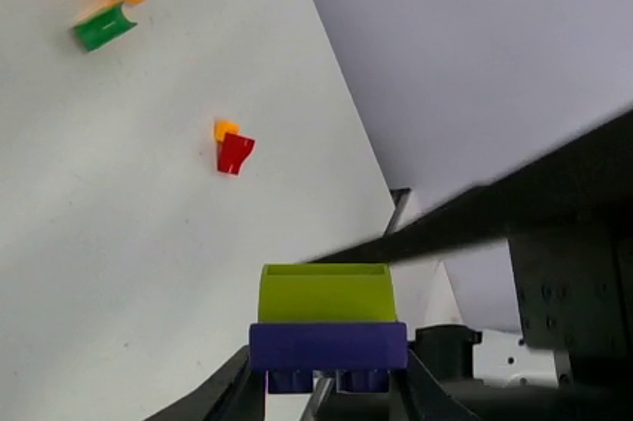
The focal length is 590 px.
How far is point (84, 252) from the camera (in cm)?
35.3
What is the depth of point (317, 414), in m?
0.564
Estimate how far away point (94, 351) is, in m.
0.354
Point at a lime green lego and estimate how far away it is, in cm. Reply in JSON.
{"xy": [298, 292], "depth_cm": 13.4}
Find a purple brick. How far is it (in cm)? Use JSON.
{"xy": [282, 347], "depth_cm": 12.1}
